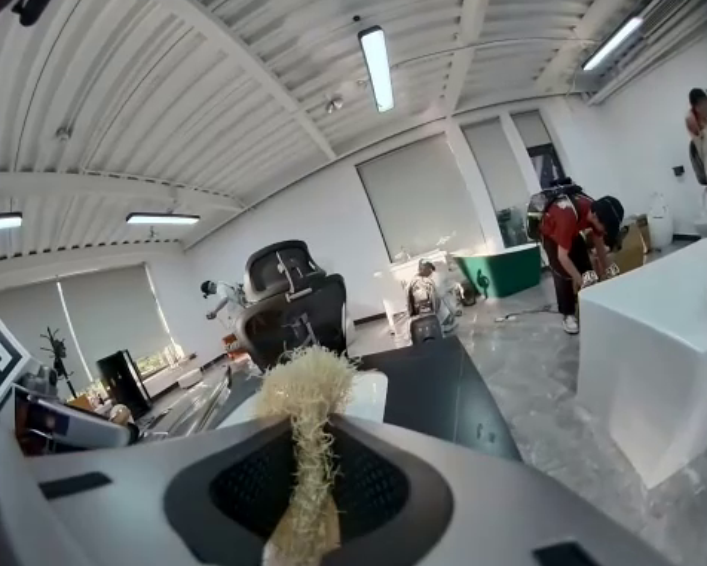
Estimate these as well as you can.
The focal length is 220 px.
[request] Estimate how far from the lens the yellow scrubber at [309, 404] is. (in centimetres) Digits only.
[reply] 8.0
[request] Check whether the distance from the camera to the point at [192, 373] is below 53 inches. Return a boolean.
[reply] false
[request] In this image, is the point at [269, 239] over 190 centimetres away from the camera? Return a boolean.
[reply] true
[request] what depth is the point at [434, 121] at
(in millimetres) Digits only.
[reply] 3123
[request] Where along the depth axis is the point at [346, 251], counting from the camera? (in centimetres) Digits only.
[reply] 360.0
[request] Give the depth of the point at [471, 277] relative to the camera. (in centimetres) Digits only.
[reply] 296.5
